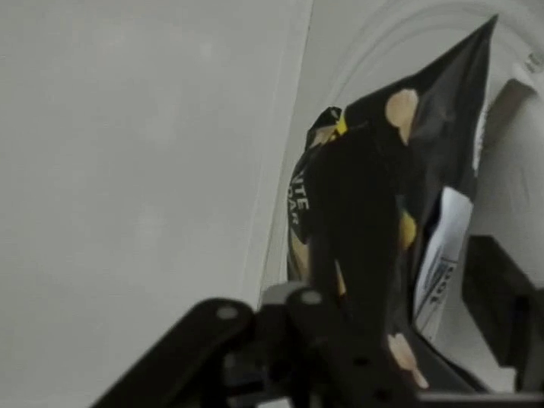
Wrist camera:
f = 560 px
1. Estimate the distance that separates the black packet near [447, 112] and the spot at [39, 69]. Answer in a sentence. Not visible? Then just say "missing".
The black packet near [447, 112] and the spot at [39, 69] sit about 30.5 cm from each other.
